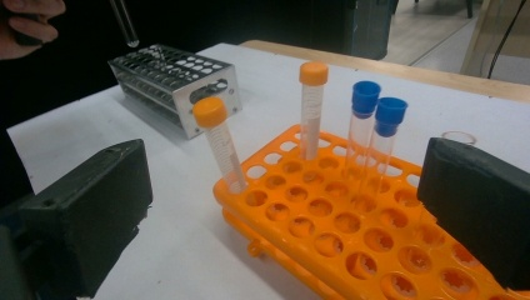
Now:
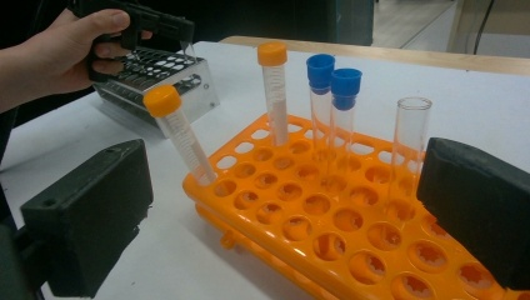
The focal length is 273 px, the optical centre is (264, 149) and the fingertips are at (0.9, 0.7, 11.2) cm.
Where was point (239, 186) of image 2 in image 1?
[270, 198]
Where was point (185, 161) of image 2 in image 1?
[221, 170]
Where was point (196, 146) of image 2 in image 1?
[234, 157]
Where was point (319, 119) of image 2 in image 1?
[356, 141]
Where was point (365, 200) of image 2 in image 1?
[390, 221]
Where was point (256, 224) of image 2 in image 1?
[287, 236]
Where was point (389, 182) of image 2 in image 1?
[419, 206]
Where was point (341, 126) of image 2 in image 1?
[380, 151]
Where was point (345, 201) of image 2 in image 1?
[375, 222]
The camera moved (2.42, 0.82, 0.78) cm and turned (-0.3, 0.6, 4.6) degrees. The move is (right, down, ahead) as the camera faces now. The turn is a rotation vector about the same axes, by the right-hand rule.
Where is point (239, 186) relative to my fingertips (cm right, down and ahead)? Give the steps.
In image 1: (270, 198)
Lens distortion: small
Corrected for the turn = (270, 198) rotated by (0.3, -0.6, -4.6) degrees = (271, 196)
Parallax in x = 271 - 239 = 32 px
Pixels from centre = 271 - 264 = 7 px
Depth = (focal length × move right - pixels from centre × move ahead) / parallax = (273 × 2.42 - 7 × 0.78) / 32 = (660.66 - 5.46) / 32 = 655.2 / 32 = 20.5 cm
Right of the camera = (x - centre x) × depth / focal length = (239 - 264) × 20.5 / 273 = -1.9 cm
Down from the camera = (y - centre y) × depth / focal length = (186 - 149) × 20.5 / 273 = 2.8 cm
From the fingertips = (right, down, depth) - fingertips = (-1.9, 2.8, 20.5) - (0.9, 0.7, 11.2) = (-2.8, 2.1, 9.3) cm
Would the fingertips close on that exact spot? no
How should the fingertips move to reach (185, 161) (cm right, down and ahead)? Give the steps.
In image 1: (221, 170)
Lens distortion: small
Corrected for the turn = (221, 170) rotated by (0.3, -0.6, -4.6) degrees = (220, 172)
Parallax in x = 220 - 185 = 35 px
Pixels from centre = 220 - 264 = -44 px
Depth = (focal length × move right - pixels from centre × move ahead) / parallax = (273 × 2.42 - (-44) × 0.78) / 35 = (660.66 - (-34.32)) / 35 = 694.98 / 35 = 19.9 cm
Right of the camera = (x - centre x) × depth / focal length = (185 - 264) × 19.9 / 273 = -5.8 cm
Down from the camera = (y - centre y) × depth / focal length = (161 - 149) × 19.9 / 273 = 0.9 cm
From the fingertips = (right, down, depth) - fingertips = (-5.8, 0.9, 19.9) - (0.9, 0.7, 11.2) = (-6.7, 0.2, 8.7) cm
Would the fingertips close on that exact spot? no
